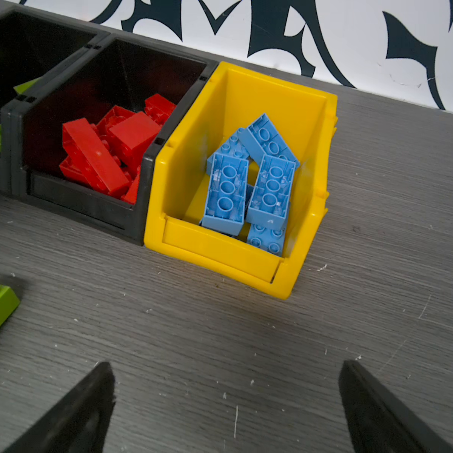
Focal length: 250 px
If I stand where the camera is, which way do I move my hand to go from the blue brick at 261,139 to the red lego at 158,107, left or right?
Left
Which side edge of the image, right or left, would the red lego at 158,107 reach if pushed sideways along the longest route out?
Right
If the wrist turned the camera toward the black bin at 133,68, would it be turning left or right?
Left
